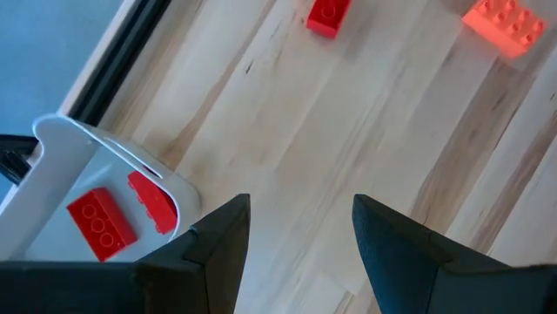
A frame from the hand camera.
Input: L/R offset to the white bin at (82, 143) from the tips?
A) 198mm right
B) 198mm left
Output: B
Input: Find the distance between the white bin at (82, 143) and the camera.
A) 263mm
B) 1009mm
C) 515mm
Output: A
